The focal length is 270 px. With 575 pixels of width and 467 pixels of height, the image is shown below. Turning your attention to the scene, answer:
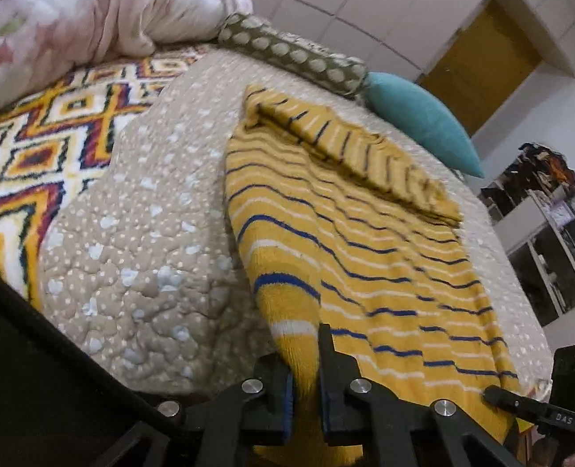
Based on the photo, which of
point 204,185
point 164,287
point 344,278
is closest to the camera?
point 164,287

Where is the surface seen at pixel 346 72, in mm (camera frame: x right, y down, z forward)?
(141, -421, 603)

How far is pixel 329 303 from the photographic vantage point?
0.651ft

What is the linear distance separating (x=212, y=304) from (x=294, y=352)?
0.337ft

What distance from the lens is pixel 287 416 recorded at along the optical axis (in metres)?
0.065

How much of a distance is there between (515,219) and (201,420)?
88.19 inches

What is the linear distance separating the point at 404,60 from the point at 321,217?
2.400 m

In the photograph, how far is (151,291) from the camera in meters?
0.162

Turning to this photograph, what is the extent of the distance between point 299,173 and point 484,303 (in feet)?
0.918

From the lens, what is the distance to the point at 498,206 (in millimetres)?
1955

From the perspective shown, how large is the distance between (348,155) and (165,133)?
24.9cm

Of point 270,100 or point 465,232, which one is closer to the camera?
point 270,100

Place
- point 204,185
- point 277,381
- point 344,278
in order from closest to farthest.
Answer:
1. point 277,381
2. point 344,278
3. point 204,185

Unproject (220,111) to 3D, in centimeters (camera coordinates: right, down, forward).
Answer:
(-9.8, -17.8, 36.1)

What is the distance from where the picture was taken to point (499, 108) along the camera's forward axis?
242.9 centimetres

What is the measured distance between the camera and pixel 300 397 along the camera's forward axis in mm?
83

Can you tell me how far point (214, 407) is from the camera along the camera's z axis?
0.208ft

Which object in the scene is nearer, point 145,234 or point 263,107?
point 145,234

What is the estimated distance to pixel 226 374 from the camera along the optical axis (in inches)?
6.30

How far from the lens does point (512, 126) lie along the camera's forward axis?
7.168 feet

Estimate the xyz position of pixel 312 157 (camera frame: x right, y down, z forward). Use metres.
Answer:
(0.032, -0.101, 0.350)

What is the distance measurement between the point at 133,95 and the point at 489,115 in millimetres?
3833
